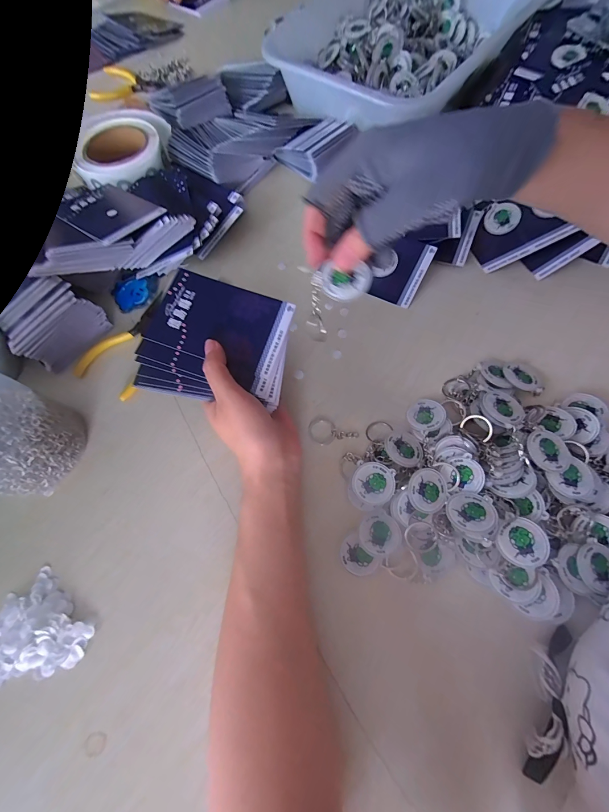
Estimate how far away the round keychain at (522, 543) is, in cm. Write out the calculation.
Opposite edges: (495, 543), (550, 544)
Physical size parallel to the image plane ≈ 4.0 cm
Apparent size = √((550 - 495)² + (544 - 543)²) = 55 px
Focal length ≈ 320 px
Depth = focal length × physical size / apparent size = 320 × 4.0 / 55 = 23.3 cm
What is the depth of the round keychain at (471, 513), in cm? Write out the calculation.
Opposite edges: (446, 516), (498, 516)
Physical size parallel to the image plane ≈ 3.9 cm
Apparent size = 498 - 446 = 52 px
Depth = focal length × physical size / apparent size = 320 × 3.9 / 52 = 24.0 cm
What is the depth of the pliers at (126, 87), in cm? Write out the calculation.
Opposite edges: (88, 93), (159, 86)
Physical size parallel to the image plane ≈ 11.4 cm
Apparent size = √((159 - 88)² + (93 - 86)²) = 71 px
Depth = focal length × physical size / apparent size = 320 × 11.4 / 71 = 51.4 cm
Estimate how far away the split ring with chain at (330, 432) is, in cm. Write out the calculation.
Opposite edges: (313, 419), (356, 438)
Physical size parallel to the image plane ≈ 4.2 cm
Apparent size = √((356 - 313)² + (438 - 419)²) = 47 px
Depth = focal length × physical size / apparent size = 320 × 4.2 / 47 = 28.6 cm
